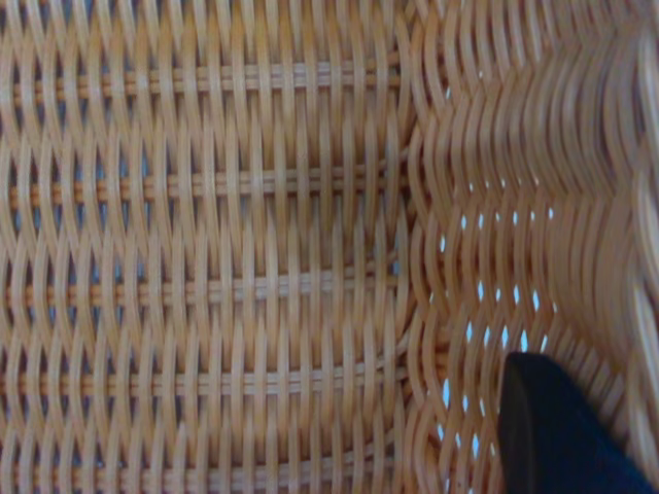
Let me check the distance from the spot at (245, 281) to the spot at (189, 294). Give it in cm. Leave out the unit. 1.5
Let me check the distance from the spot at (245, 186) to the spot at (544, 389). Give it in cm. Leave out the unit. 9.2
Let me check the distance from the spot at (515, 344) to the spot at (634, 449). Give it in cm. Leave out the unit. 4.6
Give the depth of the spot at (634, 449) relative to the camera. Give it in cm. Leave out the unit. 9.2
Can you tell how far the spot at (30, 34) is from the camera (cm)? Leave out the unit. 16.2
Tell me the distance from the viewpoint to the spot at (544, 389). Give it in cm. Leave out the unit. 10.8
